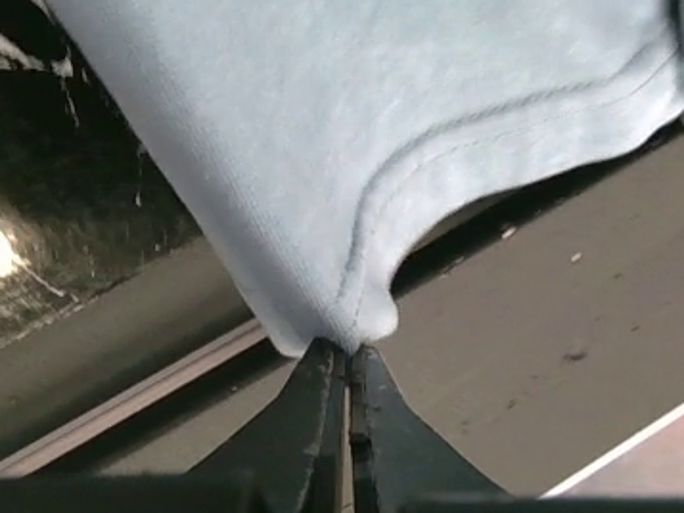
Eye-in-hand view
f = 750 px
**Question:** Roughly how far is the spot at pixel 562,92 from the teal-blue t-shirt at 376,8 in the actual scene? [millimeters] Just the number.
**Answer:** 53

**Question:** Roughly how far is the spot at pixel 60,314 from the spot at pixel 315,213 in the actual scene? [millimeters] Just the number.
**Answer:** 60

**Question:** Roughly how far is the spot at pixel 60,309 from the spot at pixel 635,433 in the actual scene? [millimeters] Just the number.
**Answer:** 213

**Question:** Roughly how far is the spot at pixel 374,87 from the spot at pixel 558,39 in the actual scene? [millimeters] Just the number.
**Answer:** 46

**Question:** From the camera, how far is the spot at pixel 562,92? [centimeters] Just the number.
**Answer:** 17.2

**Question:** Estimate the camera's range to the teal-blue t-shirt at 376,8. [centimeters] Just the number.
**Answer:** 14.6

